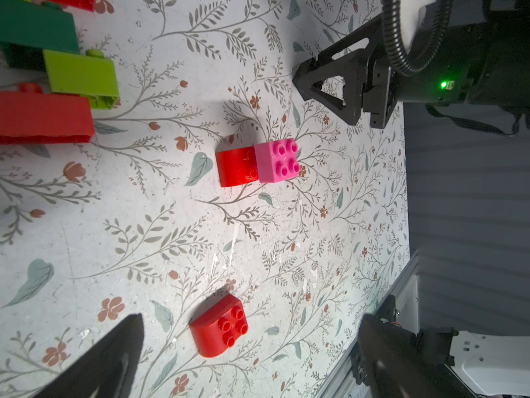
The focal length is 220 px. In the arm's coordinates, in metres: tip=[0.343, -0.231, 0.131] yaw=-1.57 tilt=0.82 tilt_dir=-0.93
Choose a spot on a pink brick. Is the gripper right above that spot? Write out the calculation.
Pink brick: at (276, 154)
Where the gripper would land: (157, 263)
Offset right in the image ≈ 0.073 m
Offset up in the image ≈ 0.082 m
Image right, in the arm's axes = (cos(yaw), sin(yaw)) = (cos(-1.57), sin(-1.57)) = (0.001, -1.000)
Image up, in the arm's axes = (-sin(yaw), cos(yaw)) = (1.000, 0.001)
Move = offset right × image right + offset up × image up = 0.073 × (0.001, -1.000) + 0.082 × (1.000, 0.001) = (0.082, -0.073) m
Target = tip + move = (0.343, -0.231) + (0.082, -0.073) = (0.425, -0.304) m
Length of the move = √(0.082² + (-0.073)²) = 0.110 m
Lined up (within 0.02 m)? 0.110 ≥ 0.02, so no
